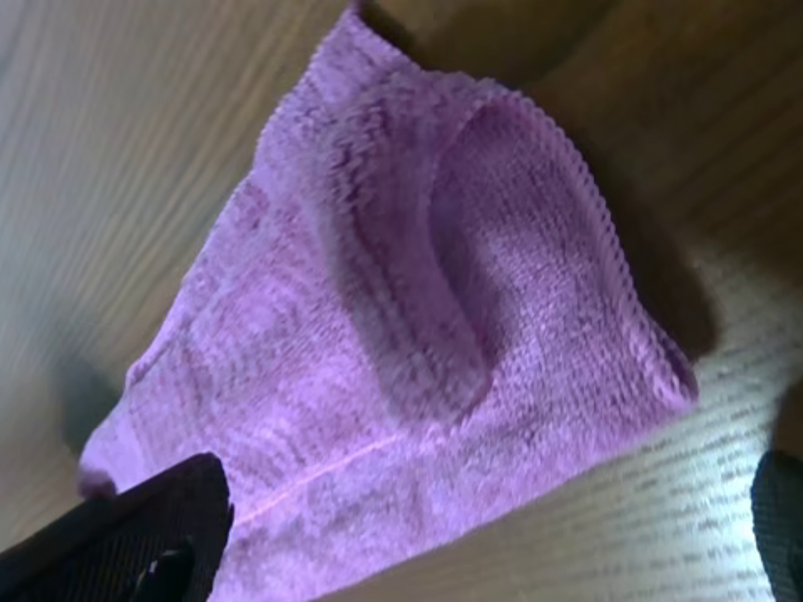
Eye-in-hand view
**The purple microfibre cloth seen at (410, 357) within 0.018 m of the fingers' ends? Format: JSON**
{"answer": false}

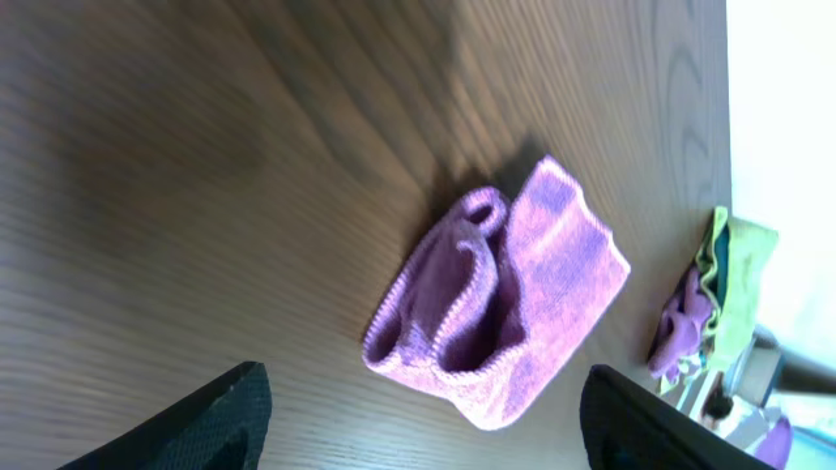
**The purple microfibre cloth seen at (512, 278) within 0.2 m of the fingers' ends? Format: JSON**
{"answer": true}

